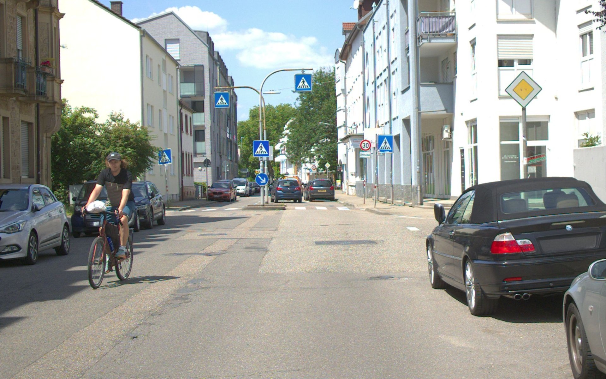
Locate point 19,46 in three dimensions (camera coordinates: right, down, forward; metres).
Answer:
(-8.61, -4.22, 33.09)

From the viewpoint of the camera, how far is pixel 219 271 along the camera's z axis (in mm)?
16679

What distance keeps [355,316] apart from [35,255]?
9.20 m

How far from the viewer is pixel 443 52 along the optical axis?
4814cm

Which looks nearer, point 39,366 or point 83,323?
point 39,366

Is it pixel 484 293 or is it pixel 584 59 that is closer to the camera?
pixel 484 293

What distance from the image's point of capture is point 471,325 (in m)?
10.7

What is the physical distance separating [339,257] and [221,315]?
8029mm

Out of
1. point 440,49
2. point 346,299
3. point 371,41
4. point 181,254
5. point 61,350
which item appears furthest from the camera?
point 371,41

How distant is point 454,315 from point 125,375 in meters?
4.64

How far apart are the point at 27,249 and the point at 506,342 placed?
1132cm

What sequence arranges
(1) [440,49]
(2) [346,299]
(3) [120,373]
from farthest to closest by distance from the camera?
(1) [440,49], (2) [346,299], (3) [120,373]

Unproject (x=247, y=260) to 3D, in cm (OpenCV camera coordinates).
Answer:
(-93, 128, 1868)

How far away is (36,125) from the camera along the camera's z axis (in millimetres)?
35541

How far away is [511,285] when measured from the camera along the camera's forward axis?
33.9 ft

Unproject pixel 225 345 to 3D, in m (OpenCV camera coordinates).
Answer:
(-0.66, 1.40, 9.54)

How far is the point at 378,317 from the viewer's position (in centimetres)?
1149

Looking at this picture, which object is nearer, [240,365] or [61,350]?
[240,365]

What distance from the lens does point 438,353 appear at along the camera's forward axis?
30.1 ft

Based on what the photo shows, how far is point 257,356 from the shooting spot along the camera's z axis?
347 inches

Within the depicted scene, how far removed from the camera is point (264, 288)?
14.2 metres

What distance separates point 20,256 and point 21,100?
1523 centimetres

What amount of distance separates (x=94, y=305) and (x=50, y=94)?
22.9 m
